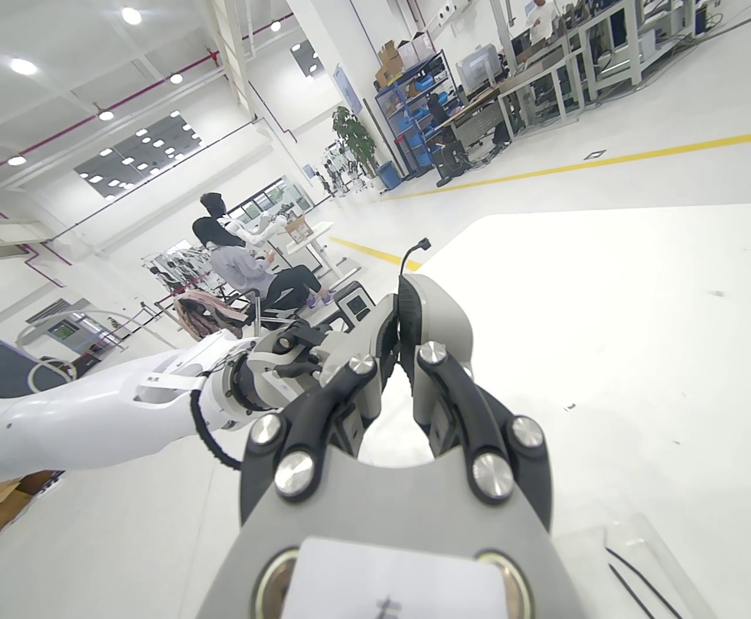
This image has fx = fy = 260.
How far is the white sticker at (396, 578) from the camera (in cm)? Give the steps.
Physical size ≈ 3.5 cm
Endpoints: (292, 578), (501, 578)
Size in pixels = 501 − 292 = 209 px
Distance from the camera = focal length × physical size / size in pixels = 260 × 3.5 / 209 = 4.4 cm
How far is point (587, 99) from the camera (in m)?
3.286
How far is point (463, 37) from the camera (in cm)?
425.5
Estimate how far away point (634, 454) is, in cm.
22.6
